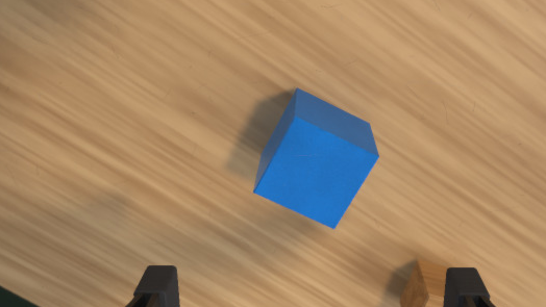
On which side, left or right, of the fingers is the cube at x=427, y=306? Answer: right
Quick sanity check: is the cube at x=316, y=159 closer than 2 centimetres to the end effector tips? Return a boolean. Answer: False
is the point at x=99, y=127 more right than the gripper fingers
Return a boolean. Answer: False
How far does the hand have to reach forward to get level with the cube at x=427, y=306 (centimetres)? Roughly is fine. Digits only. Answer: 6
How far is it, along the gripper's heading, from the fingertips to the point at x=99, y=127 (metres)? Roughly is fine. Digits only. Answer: 0.08
